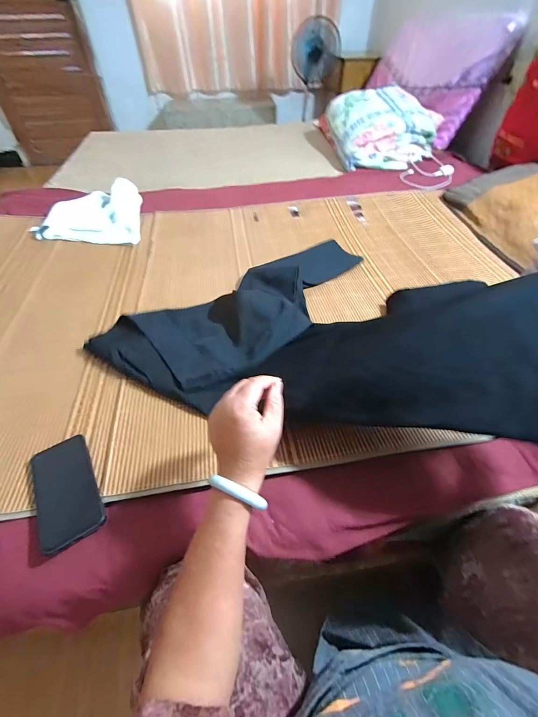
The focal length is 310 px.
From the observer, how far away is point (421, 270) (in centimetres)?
88.0

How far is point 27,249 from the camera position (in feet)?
2.926

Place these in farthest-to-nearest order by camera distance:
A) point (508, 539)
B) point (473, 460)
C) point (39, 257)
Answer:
point (39, 257)
point (473, 460)
point (508, 539)

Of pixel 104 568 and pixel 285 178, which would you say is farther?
pixel 285 178

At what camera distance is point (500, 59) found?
1.251m

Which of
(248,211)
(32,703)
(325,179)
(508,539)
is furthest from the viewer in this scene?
(325,179)

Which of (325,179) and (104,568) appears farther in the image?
(325,179)

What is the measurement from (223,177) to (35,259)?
84.8 cm

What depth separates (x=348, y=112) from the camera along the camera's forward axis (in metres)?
1.378

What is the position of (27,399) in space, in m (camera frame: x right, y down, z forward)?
(-0.447, 0.077, 0.567)

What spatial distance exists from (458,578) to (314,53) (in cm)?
244.0

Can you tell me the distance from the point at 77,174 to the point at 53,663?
1646mm

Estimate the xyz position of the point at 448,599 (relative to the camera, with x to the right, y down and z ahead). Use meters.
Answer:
(0.251, 0.338, 0.430)

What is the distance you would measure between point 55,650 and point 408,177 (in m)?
1.837

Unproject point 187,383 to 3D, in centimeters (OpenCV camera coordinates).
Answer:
(-15.0, 4.7, 56.4)

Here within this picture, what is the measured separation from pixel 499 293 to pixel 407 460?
28.5 cm

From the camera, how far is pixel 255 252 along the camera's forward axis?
92.4 cm

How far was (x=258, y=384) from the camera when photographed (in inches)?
14.67

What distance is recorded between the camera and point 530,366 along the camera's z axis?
36.5 centimetres

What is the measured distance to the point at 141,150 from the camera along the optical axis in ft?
4.809

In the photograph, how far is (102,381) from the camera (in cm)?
58.5

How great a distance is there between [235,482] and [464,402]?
11.75 inches
